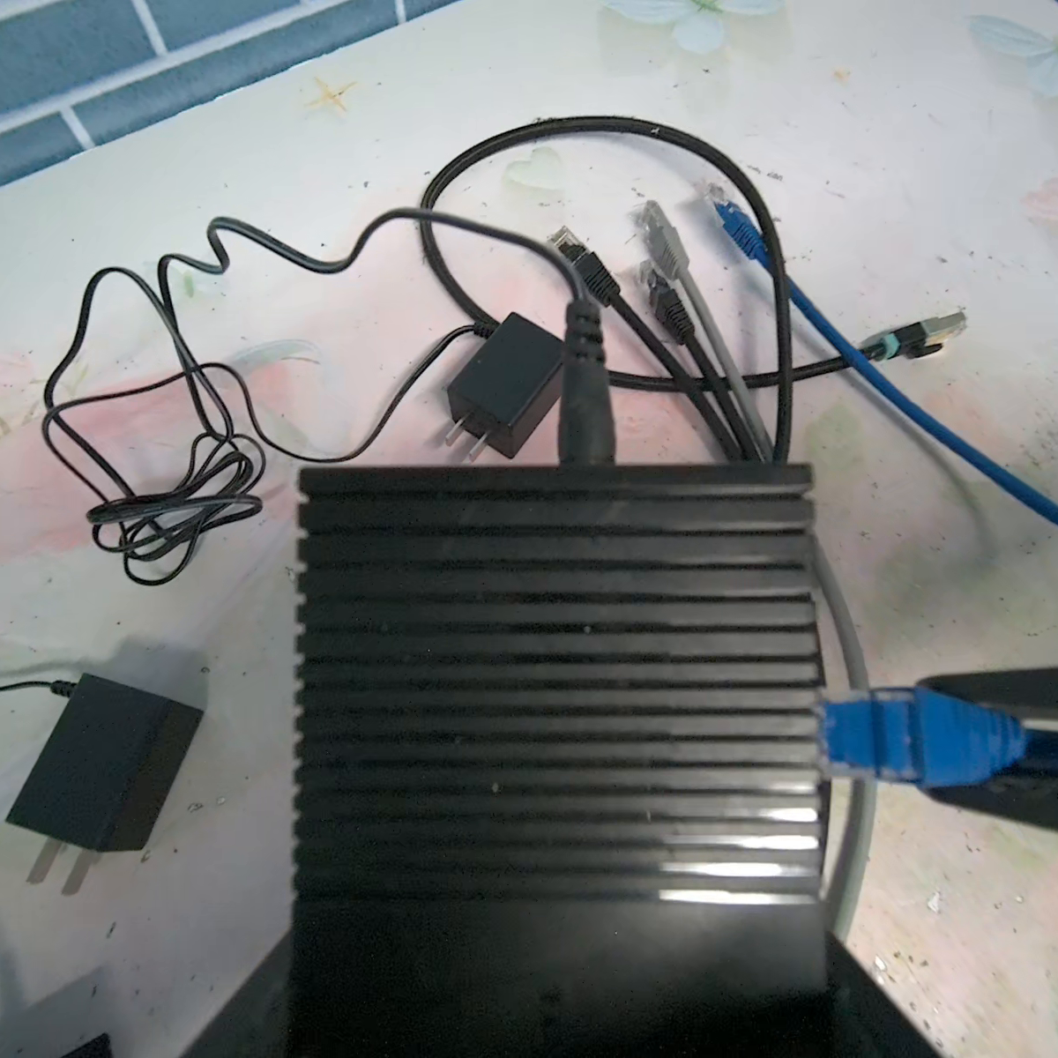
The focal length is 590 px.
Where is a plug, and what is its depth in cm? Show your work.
Location: (507, 387)
Opposite edges: (470, 434), (549, 332)
Size in pixels = sqrt((549 - 470)^2 + (434 - 332)^2) = 129 px
Actual size ≈ 5.5 cm
Distance = focal length * actual size / size in pixels = 590 * 5.5 / 129 = 25.2 cm
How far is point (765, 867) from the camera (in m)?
0.072
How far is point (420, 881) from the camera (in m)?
0.072
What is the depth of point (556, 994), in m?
0.071
